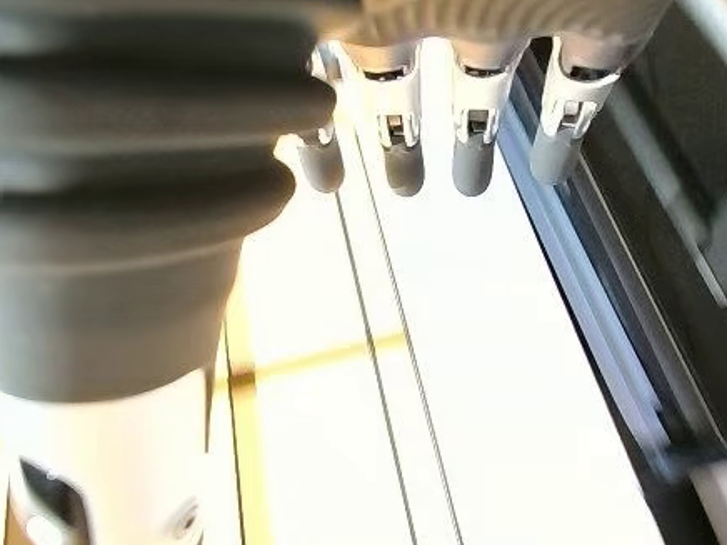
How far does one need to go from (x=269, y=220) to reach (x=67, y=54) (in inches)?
1.10

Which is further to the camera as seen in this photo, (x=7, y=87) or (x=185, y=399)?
(x=185, y=399)

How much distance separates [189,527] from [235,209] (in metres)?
0.05

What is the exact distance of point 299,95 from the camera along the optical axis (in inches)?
2.48

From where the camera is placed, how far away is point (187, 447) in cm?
7.3

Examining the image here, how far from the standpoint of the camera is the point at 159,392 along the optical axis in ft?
0.22

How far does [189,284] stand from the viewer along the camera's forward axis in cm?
6.4

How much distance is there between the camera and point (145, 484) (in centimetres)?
7.0

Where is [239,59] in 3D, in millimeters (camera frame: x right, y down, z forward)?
(-12, -21, 56)

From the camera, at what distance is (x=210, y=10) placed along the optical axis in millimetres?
51

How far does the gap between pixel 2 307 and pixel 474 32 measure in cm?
6.9

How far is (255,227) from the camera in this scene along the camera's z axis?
69 millimetres

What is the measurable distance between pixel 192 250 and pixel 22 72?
2.1 cm

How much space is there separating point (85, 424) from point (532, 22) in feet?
0.26

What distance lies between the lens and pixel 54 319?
5.8 centimetres

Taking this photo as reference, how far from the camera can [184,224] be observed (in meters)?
0.06

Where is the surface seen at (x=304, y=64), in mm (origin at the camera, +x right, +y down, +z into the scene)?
(-6, -24, 64)

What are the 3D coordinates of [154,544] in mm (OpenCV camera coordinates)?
(-30, 39, 75)
